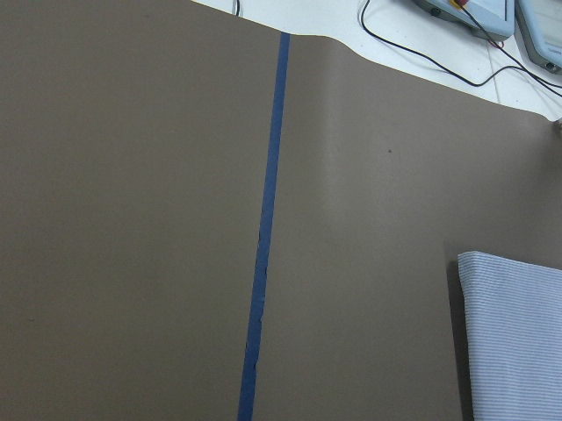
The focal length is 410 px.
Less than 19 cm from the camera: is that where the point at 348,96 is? No.
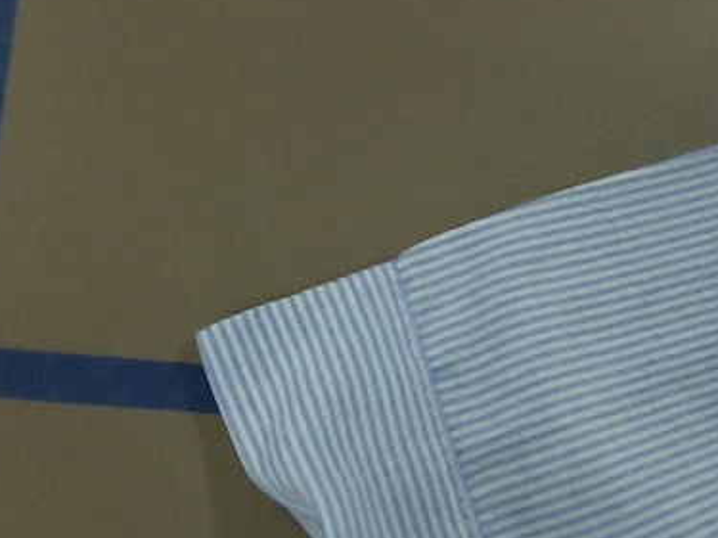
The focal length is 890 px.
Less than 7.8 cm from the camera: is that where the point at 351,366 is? No.
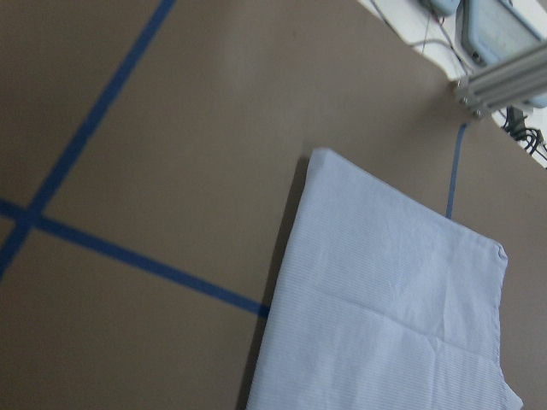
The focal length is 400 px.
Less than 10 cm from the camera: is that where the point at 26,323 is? No.
